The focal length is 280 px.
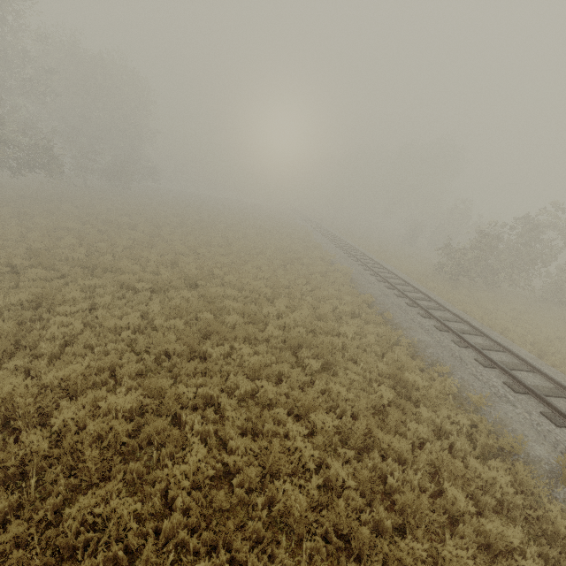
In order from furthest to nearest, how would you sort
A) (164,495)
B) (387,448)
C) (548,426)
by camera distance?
(548,426), (387,448), (164,495)

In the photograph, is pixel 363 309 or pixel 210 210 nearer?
pixel 363 309

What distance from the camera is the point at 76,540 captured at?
12.9 ft

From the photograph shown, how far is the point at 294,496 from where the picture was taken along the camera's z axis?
437 cm

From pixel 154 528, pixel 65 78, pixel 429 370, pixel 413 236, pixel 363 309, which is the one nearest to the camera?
pixel 154 528

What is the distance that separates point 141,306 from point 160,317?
1206mm

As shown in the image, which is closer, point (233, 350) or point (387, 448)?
point (387, 448)

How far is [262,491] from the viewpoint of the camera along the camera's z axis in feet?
16.5

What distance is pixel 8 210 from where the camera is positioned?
18.3 m

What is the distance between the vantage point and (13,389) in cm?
575

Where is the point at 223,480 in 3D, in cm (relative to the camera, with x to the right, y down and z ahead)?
(-107, 355, 508)

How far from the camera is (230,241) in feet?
70.8

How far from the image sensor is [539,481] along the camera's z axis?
18.2ft

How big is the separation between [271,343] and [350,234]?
1322 inches

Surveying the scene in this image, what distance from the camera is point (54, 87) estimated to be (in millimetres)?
29969

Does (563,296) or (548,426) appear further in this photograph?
(563,296)

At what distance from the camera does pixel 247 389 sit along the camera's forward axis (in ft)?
23.0

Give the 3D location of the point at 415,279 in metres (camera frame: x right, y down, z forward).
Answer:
(10.15, -0.24, 21.72)

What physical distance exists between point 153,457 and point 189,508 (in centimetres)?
126

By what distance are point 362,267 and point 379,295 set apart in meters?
5.36

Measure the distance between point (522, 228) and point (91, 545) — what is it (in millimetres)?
27139

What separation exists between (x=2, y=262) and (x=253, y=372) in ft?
35.8
